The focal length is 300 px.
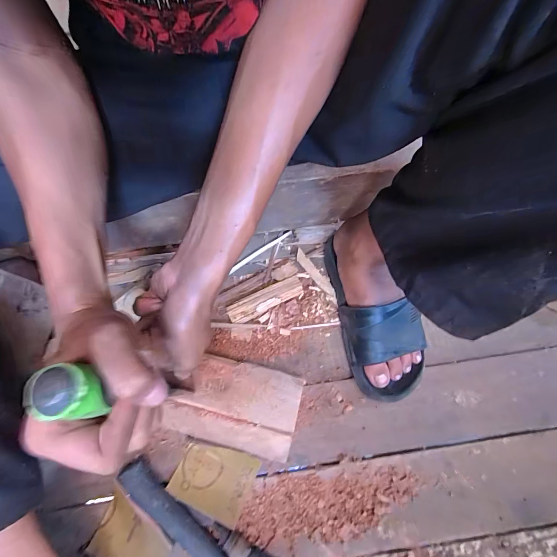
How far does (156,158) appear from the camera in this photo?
0.345 meters

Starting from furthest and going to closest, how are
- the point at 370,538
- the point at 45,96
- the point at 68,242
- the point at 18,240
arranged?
1. the point at 370,538
2. the point at 18,240
3. the point at 45,96
4. the point at 68,242

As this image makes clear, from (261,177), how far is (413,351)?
324 millimetres

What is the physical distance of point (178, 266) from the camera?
0.268 metres

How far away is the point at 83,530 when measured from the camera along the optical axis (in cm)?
34.6

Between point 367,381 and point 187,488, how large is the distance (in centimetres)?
28.3

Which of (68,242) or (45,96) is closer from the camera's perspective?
(68,242)

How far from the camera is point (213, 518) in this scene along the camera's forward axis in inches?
13.86

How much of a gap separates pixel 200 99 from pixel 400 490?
1.729 ft

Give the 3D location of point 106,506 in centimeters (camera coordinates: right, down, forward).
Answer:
(-22.6, 30.0, 35.8)

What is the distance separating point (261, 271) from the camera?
51.0 centimetres

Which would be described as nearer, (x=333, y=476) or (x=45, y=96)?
(x=45, y=96)

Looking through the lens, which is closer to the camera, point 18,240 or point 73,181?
point 73,181

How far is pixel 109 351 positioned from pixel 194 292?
0.321ft

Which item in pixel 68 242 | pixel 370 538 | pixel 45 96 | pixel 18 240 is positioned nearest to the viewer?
pixel 68 242

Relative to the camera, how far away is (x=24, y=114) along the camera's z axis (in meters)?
0.243

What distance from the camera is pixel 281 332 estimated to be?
468 millimetres

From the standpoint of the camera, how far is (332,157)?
0.280 metres

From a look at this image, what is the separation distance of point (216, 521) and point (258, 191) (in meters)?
0.397

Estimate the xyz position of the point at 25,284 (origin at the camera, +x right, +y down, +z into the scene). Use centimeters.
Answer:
(-34.9, 1.0, 39.1)

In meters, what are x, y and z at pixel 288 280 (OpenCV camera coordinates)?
(0.014, 0.005, 0.492)

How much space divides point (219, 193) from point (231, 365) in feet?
0.776

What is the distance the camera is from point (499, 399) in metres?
0.427
